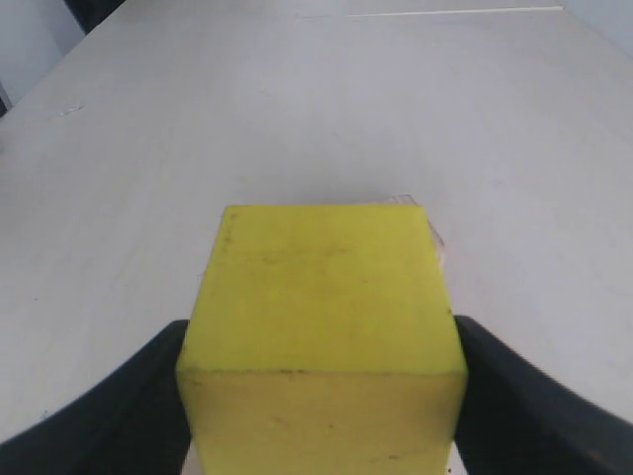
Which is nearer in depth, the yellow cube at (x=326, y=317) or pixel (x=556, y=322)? the yellow cube at (x=326, y=317)
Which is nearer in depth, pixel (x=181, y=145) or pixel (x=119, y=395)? pixel (x=119, y=395)
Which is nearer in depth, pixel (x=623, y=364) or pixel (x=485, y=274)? pixel (x=623, y=364)
